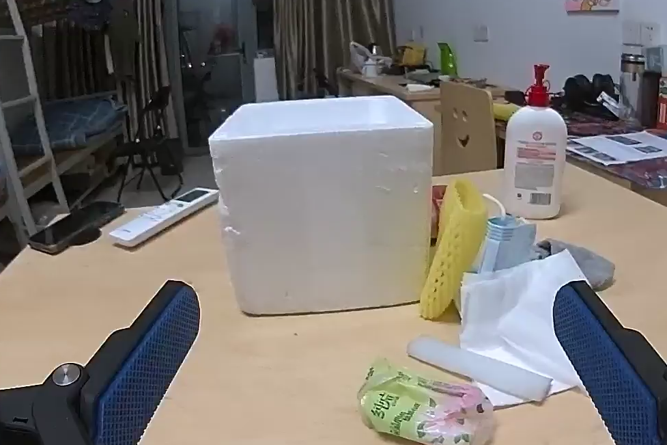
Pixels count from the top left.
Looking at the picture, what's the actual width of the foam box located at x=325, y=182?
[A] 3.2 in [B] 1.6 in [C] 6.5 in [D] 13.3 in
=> C
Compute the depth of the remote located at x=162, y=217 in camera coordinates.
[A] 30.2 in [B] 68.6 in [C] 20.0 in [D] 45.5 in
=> C
